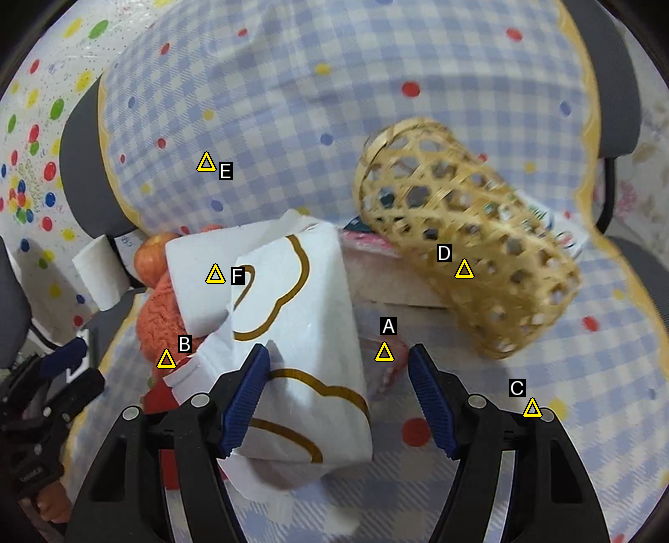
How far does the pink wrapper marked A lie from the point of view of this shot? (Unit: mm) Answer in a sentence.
The distance from the camera to the pink wrapper marked A is 142 millimeters.
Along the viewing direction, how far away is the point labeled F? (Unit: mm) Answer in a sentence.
Seen from the camera, the point labeled F lies at a depth of 152 millimeters.
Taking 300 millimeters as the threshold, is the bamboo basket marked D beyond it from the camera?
No
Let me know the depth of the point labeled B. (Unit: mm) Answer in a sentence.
The distance between the lens and the point labeled B is 136 millimeters.
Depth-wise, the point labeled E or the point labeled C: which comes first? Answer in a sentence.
The nearer to the camera, of the point labeled E and the point labeled C, is the point labeled C.
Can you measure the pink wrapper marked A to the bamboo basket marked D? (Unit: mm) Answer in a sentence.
The pink wrapper marked A and the bamboo basket marked D sit about 66 millimeters from each other.
